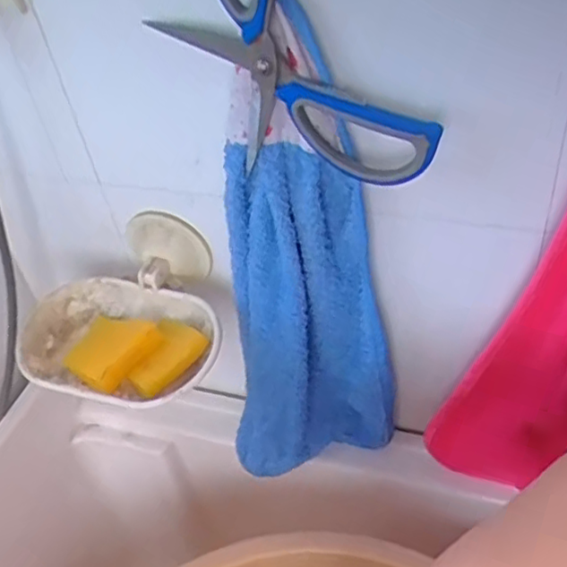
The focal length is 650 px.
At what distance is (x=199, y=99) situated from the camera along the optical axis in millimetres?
386

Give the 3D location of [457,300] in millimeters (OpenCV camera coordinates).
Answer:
(124, 12, 465)

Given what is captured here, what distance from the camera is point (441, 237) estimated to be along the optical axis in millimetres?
407

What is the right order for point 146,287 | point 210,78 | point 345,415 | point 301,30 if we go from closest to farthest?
point 301,30 → point 210,78 → point 146,287 → point 345,415

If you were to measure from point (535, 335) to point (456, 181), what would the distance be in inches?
4.40

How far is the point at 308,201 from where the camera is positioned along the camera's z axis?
0.393 m

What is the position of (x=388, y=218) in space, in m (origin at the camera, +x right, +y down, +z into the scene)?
(0.065, -0.040, 0.404)

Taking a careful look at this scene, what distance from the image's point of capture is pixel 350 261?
43.2cm

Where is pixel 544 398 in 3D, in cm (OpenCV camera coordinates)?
(17.8, 7.8, 44.1)

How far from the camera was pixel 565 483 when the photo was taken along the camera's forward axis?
311mm

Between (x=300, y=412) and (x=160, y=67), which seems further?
(x=300, y=412)

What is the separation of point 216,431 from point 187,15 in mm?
362

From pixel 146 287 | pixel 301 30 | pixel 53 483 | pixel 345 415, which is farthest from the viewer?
pixel 53 483

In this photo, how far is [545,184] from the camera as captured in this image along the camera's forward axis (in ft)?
1.271

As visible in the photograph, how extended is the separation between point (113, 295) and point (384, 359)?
205 millimetres

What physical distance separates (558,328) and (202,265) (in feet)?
0.816

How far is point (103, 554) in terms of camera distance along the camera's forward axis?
2.219 feet

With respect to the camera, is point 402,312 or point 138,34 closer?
point 138,34

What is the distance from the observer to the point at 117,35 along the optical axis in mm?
377

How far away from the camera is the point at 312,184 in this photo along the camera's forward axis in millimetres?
384

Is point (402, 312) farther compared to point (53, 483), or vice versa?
point (53, 483)

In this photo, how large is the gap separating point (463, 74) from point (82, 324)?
0.329 metres

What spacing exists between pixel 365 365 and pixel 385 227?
0.390 feet
